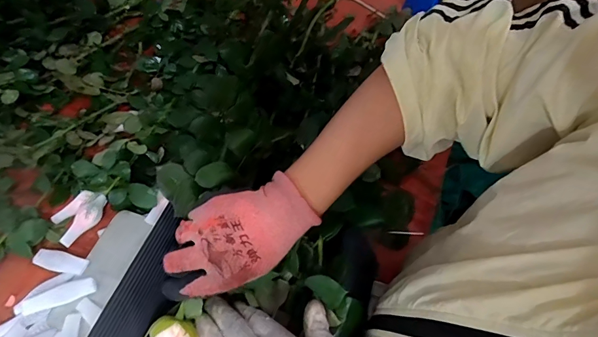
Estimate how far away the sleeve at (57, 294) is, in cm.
49.7
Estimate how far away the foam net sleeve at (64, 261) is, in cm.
53.0
